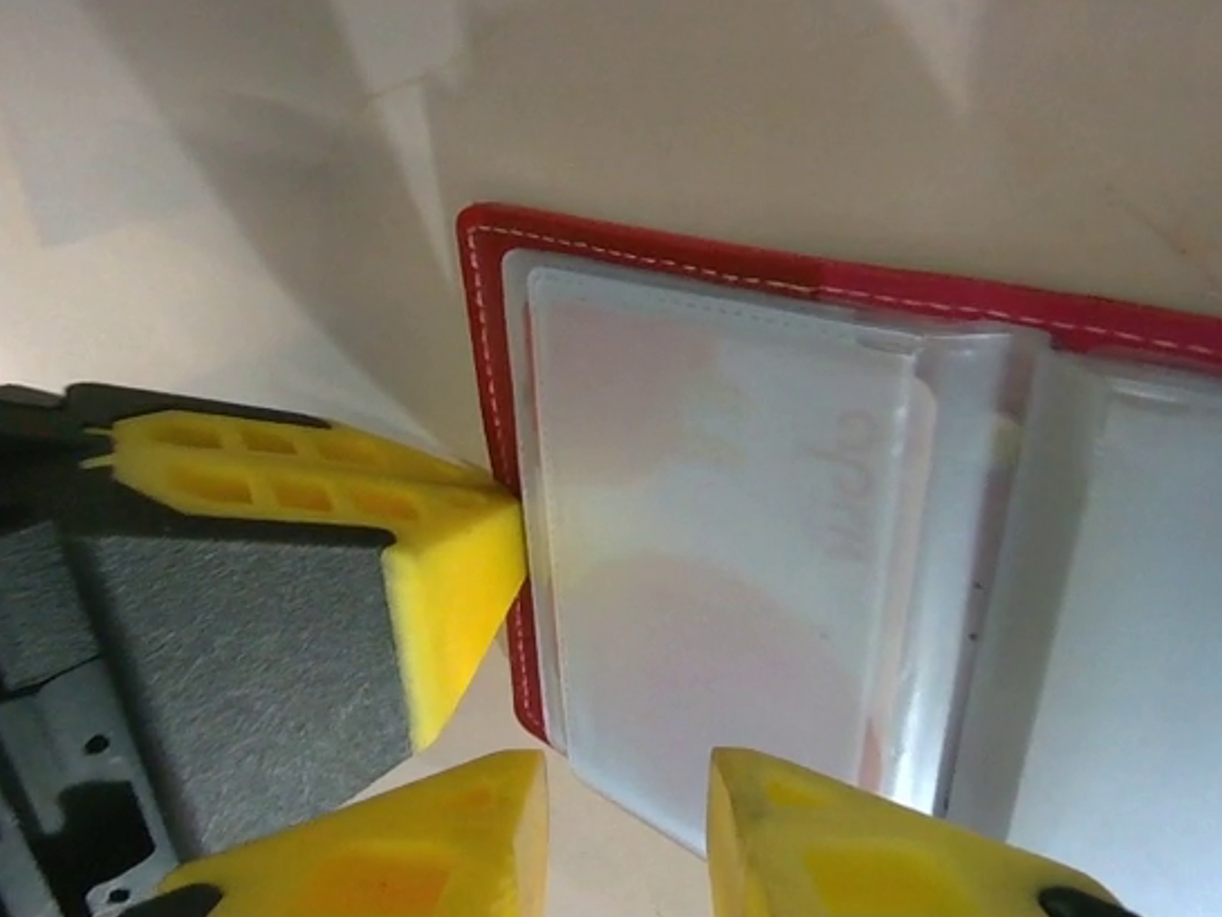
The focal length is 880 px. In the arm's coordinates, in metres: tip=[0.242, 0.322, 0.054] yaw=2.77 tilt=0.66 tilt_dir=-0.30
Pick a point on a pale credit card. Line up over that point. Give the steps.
Pale credit card: pixel (779, 523)
Spot straight below the gripper: (784, 632)
Gap right in the image: about -0.003 m
Gap up in the image: about 0.016 m
Image right, in the arm's axes = (cos(yaw), sin(yaw)) = (cos(2.77), sin(2.77)) = (-0.932, 0.363)
Image up, in the arm's axes = (-sin(yaw), cos(yaw)) = (-0.363, -0.932)
Move = gap right * image right + gap up * image up = -0.003 * (-0.932, 0.363) + 0.016 * (-0.363, -0.932) = (-0.003, -0.016) m
New position = tip + move = (0.242, 0.322) + (-0.003, -0.016) = (0.239, 0.306) m
Length of the move = sqrt((-0.003)^2 + (-0.016)^2) = 0.016 m
Already lined up (within 0.02 m)? 0.016 < 0.02, so yes
